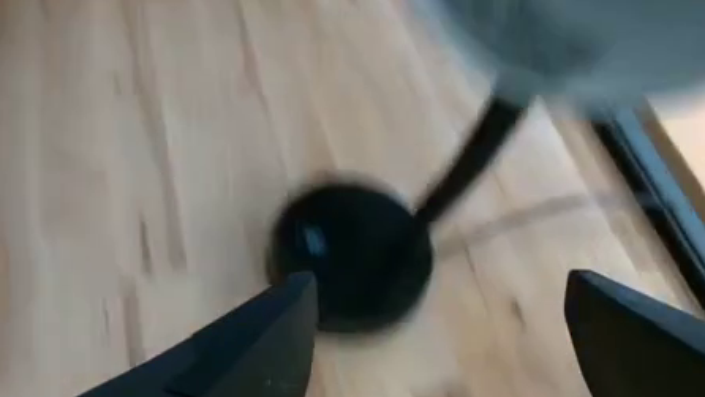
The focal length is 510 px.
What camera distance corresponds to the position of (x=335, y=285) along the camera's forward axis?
35.0cm

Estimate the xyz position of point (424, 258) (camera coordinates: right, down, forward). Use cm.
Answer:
(5.4, 4.5, 37.6)

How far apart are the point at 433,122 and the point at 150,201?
0.269m

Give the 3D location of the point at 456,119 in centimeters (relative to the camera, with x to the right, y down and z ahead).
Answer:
(10.7, -8.1, 51.8)

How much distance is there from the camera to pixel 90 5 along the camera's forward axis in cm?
48.0

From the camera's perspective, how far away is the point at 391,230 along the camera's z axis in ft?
1.221

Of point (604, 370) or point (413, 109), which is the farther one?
point (413, 109)

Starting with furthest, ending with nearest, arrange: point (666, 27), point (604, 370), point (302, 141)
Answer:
1. point (302, 141)
2. point (666, 27)
3. point (604, 370)

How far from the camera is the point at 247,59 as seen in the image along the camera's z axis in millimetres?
492

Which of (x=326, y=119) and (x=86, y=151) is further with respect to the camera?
(x=326, y=119)

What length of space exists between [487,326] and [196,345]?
35.9 centimetres

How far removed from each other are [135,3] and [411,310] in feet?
1.237

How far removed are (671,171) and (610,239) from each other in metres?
0.227

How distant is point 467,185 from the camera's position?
296 millimetres

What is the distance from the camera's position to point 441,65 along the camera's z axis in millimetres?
559

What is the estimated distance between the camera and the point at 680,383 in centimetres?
6.6

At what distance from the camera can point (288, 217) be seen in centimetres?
37.1

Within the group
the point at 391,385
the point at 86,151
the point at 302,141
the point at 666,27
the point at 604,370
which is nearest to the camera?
the point at 604,370

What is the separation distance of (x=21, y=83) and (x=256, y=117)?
0.584 ft

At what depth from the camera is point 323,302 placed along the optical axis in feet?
1.135

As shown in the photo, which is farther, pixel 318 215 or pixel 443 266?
pixel 443 266

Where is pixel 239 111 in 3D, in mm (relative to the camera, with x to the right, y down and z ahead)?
(-97, -75, 456)

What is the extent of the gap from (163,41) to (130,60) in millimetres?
37
